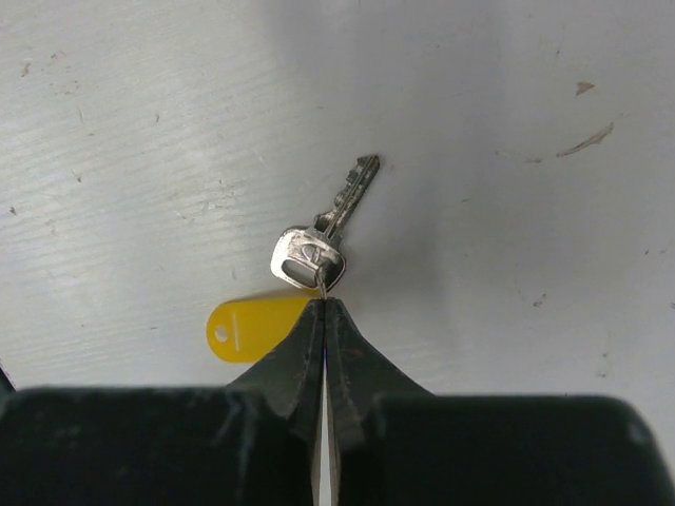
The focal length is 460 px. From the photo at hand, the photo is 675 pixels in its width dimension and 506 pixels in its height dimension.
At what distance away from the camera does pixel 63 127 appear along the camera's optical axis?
145 mm

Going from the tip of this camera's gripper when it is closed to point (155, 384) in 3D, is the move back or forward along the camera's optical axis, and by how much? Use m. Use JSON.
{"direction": "forward", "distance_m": 0.034}

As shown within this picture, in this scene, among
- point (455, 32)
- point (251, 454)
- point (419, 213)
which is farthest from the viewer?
point (419, 213)

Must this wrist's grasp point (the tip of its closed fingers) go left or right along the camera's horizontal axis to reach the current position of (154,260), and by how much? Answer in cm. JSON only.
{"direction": "left", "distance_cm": 6.2}

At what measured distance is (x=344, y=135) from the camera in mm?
142

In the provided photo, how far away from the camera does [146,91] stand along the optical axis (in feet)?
0.457

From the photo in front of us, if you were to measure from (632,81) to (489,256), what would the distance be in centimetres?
6.5

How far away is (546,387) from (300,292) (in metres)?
0.102

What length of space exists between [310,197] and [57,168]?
0.086 meters

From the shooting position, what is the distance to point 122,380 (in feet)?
0.600

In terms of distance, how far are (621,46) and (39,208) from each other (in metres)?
0.191

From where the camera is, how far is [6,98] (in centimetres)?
14.2

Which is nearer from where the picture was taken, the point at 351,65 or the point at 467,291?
the point at 351,65

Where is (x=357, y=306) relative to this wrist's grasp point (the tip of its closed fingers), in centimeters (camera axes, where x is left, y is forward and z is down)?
(-1.1, 1.6, 0.0)

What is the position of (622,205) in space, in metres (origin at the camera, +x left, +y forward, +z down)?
(-0.091, 0.147, -0.015)

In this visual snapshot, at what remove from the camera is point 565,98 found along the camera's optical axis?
0.135 m

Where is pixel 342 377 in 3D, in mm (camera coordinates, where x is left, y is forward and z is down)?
(-1, 83, 23)

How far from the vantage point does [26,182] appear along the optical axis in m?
0.153

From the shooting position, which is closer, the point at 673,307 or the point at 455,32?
the point at 455,32

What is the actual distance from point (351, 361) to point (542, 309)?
99 millimetres

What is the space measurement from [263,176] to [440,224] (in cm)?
6.0

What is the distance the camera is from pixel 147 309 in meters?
0.169

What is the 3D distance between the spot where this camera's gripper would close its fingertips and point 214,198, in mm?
53

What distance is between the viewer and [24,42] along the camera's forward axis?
13.5 cm

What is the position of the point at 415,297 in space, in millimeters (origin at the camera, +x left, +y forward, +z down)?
(-27, 163, 16)

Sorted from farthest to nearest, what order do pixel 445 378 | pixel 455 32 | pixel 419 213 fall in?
1. pixel 445 378
2. pixel 419 213
3. pixel 455 32

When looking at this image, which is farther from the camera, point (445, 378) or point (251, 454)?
point (445, 378)
